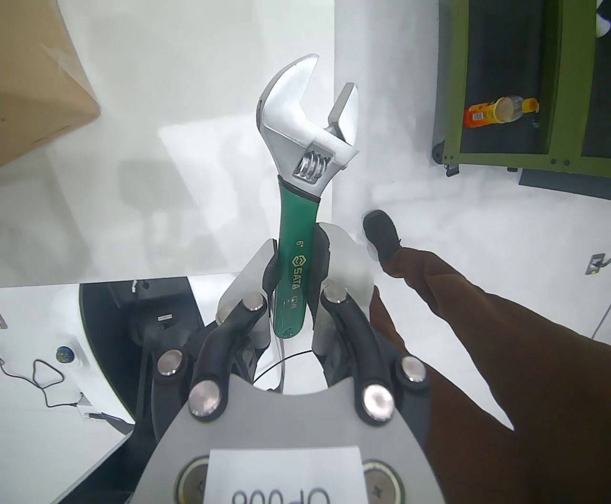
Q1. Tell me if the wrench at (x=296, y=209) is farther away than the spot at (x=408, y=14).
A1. No.

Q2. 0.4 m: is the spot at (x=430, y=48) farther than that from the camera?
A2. Yes.

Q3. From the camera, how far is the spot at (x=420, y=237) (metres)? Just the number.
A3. 0.914

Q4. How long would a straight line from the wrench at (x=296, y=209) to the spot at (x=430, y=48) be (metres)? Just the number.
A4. 0.952

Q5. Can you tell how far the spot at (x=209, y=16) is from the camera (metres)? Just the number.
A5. 0.153

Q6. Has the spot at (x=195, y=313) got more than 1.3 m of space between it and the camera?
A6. No.

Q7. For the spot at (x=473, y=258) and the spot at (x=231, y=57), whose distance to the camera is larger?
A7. spot at (x=473, y=258)

